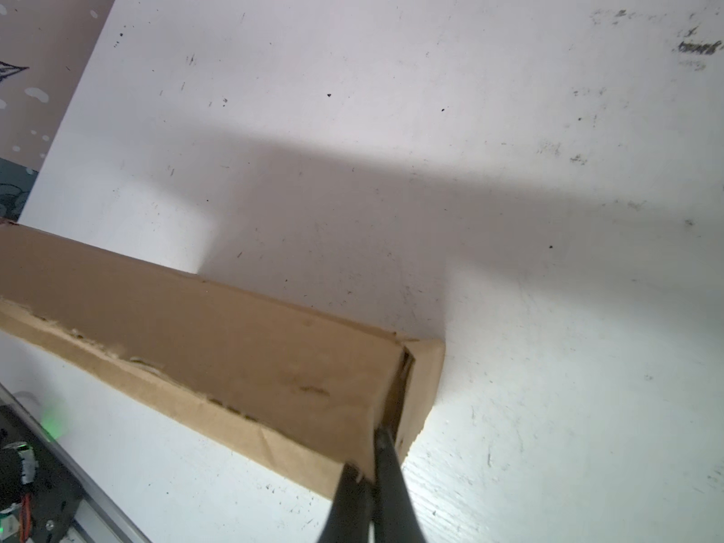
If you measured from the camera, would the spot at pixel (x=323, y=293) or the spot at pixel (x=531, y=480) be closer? the spot at pixel (x=531, y=480)
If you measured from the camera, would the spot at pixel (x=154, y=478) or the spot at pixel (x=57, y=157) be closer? the spot at pixel (x=154, y=478)
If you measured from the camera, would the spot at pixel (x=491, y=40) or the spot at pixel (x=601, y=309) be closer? the spot at pixel (x=601, y=309)
